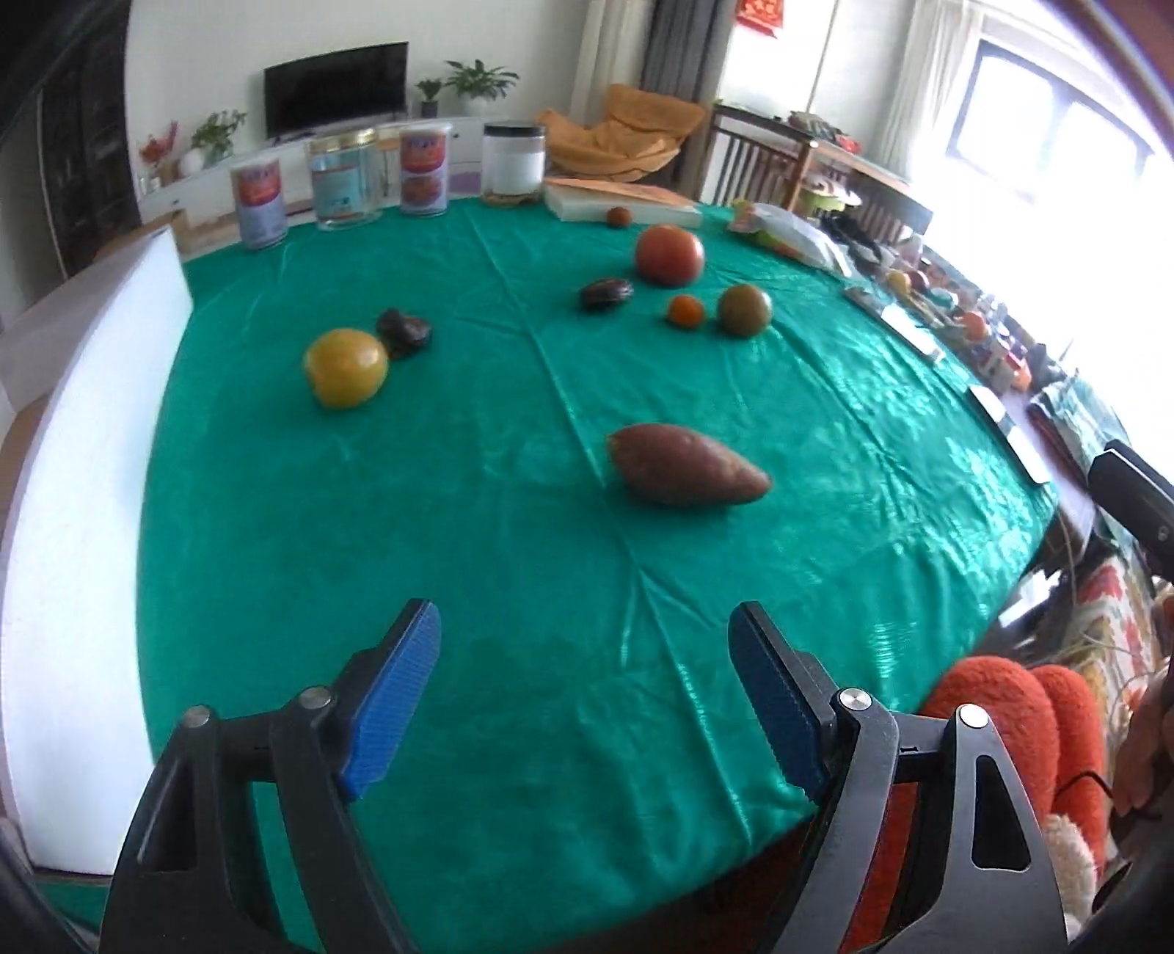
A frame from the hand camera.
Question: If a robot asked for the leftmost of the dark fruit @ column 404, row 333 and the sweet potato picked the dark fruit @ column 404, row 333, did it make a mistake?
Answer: no

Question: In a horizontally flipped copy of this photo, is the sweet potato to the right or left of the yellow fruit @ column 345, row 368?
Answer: left

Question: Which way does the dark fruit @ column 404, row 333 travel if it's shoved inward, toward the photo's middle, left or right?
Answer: right

